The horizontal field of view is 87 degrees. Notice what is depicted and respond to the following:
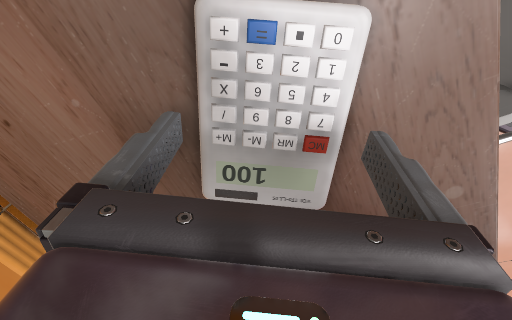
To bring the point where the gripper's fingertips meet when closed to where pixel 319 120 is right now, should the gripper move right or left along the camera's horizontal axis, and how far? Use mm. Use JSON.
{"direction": "right", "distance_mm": 31}

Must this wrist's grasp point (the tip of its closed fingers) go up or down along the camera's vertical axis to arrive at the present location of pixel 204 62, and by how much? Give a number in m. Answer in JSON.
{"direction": "up", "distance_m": 0.045}

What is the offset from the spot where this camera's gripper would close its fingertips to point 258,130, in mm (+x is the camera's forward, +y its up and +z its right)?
(22, 6, -9)

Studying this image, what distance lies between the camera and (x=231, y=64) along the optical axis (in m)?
0.162

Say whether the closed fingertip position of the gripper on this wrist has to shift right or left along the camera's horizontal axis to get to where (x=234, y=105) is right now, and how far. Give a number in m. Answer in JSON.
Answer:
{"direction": "left", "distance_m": 0.025}

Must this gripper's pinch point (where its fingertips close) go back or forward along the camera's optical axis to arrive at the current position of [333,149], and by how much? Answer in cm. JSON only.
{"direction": "forward", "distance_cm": 2.6}

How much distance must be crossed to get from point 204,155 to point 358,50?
122 millimetres

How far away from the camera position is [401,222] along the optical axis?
0.076 metres

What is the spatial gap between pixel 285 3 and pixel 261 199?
136mm

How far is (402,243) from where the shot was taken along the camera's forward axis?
2.75 inches

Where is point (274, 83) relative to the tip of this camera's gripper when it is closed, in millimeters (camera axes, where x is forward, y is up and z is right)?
(6, 33, 1)

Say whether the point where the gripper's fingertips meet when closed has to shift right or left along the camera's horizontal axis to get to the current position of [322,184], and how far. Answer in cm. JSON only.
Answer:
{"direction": "right", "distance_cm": 4.0}

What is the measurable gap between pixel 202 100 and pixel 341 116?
0.092 meters

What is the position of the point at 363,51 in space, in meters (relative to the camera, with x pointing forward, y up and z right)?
(0.158, 0.064, 0.063)

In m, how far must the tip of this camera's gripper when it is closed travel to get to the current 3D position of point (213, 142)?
0.048

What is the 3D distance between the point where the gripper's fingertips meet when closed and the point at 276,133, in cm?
2.2

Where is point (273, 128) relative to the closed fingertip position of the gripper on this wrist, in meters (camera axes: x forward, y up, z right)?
(0.021, 0.007, 0.002)

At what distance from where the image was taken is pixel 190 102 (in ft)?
0.639

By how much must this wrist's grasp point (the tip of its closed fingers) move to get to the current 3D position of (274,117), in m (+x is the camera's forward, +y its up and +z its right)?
(0.017, 0.014, 0.002)

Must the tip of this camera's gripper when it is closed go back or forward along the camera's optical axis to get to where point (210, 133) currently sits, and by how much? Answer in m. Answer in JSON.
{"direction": "forward", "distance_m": 0.026}
